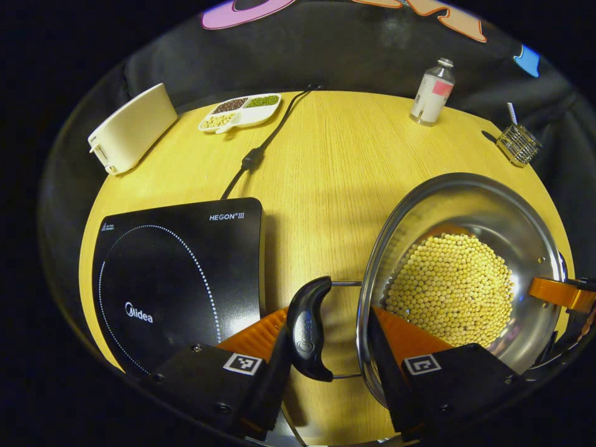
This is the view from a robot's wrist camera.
Euclidean distance the induction cooktop at pixel <178, 274> to the table at pixel <322, 167>: 9 in
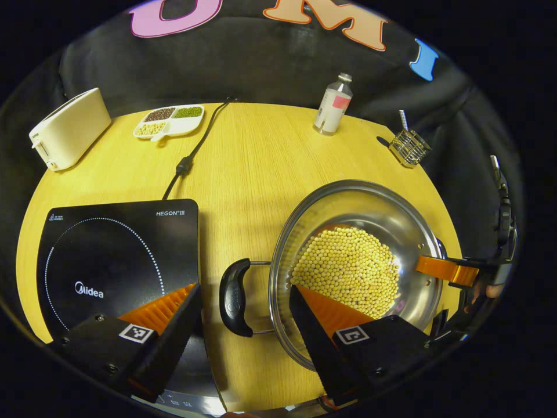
Euclidean distance the black induction cooktop at pixel <107, 255> to the bottle at pixel <334, 104>: 19 in
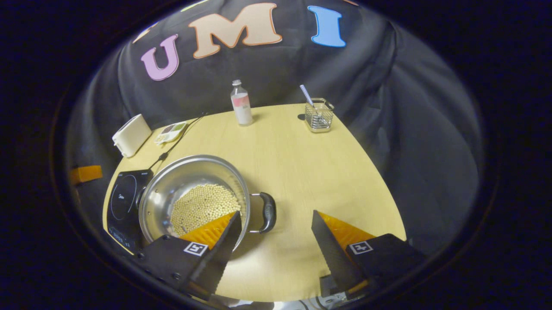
Euclidean distance the small bottle at pixel <240, 103> to the straw at pixel <307, 94>: 9 in
